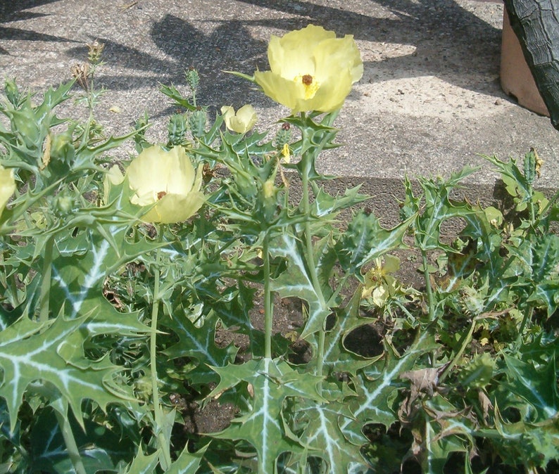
Q1. Which is farther out, the terracotta pot or the spiny leaf at (265, 405)?
A1. terracotta pot

Q2. What's the camera's distance to the green stem at (312, 259), in centimetres? Roughly is fine. Leave out the unit.
A2. 62

Q3. Does the spot at pixel (242, 35) lie farther from the camera than the large yellow flower at (310, 69)?
A3. Yes.

Q4. How far from the camera would you say the spot at pixel (239, 53) is, in centimetres? Roughly is fine. Leave out the unit.
A4. 125

Q5. What's the range from the camera to the spot at pixel (353, 61), in centimetres? Roughly is fine. Leave out the unit.
A5. 59

